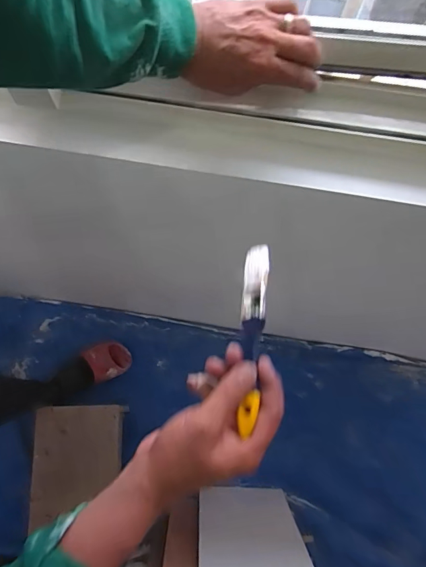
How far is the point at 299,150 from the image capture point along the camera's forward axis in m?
0.53

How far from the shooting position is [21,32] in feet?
0.94

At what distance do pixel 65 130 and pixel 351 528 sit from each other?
50.26 inches

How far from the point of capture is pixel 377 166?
20.60 inches

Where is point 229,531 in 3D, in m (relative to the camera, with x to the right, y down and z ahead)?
(0.041, 0.652, 1.039)

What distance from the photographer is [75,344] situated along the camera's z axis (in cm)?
133.8

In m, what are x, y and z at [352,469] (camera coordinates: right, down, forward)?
(0.425, 0.572, 1.238)

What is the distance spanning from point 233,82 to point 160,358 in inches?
39.60

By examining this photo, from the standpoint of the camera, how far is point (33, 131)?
508 mm

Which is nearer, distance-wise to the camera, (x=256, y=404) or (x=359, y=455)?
(x=256, y=404)

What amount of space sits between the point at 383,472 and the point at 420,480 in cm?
11.6

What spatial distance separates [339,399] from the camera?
128.8cm

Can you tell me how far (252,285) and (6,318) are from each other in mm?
1174

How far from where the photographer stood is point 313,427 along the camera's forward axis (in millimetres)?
1274

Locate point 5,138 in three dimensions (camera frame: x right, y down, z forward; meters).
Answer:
(-0.259, -0.178, 0.506)

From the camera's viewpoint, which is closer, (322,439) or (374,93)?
(374,93)

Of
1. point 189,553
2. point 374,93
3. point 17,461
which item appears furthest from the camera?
point 17,461

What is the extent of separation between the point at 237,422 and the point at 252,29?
13.98 inches

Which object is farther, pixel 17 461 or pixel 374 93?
pixel 17 461

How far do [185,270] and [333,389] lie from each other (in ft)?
1.97

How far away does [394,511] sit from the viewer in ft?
3.98

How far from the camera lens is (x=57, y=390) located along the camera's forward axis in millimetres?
1032

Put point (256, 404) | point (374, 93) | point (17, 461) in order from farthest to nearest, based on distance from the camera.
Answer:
1. point (17, 461)
2. point (374, 93)
3. point (256, 404)
